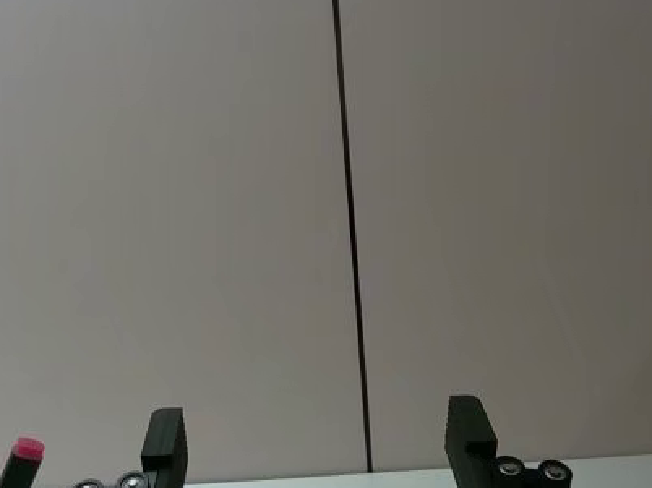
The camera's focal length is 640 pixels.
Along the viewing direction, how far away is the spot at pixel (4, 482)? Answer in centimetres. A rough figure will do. The camera sees the spot at pixel (4, 482) at a depth of 28 cm.
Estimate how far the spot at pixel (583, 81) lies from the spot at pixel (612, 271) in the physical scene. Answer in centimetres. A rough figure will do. Going straight from the spot at pixel (612, 271) to the spot at pixel (583, 81) covers 14 cm.
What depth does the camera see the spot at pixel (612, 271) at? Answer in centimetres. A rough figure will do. The spot at pixel (612, 271) has a depth from the camera of 48 cm.
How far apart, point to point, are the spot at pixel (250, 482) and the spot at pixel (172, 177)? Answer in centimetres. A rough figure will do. A string stretched from the spot at pixel (250, 482) to the spot at pixel (172, 177) would measure 25 cm.
